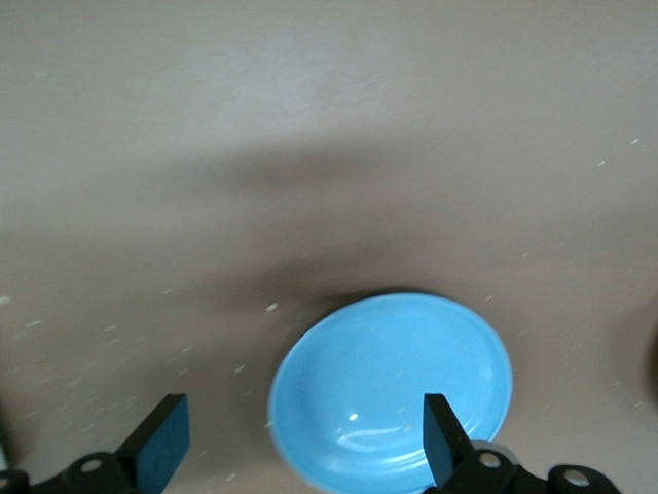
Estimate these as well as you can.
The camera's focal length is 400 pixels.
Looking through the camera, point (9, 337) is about 30.2 cm away.
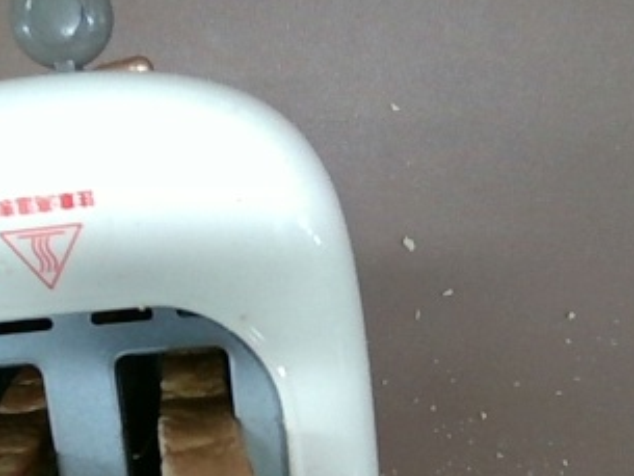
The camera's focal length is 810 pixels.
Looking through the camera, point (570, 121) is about 34.0 cm away.
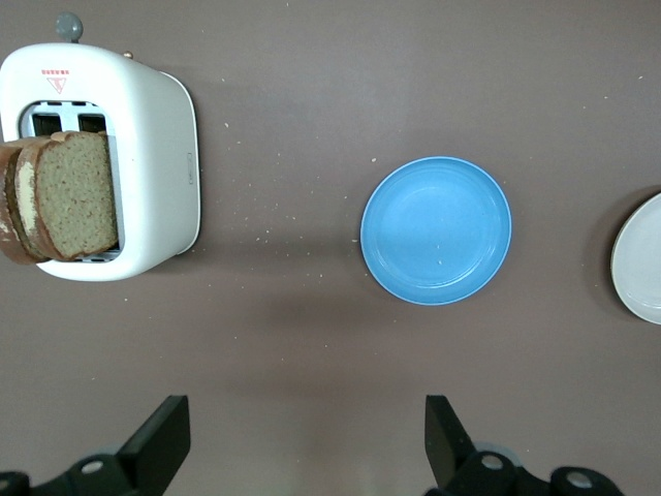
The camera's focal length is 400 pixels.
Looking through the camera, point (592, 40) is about 49.1 cm away.
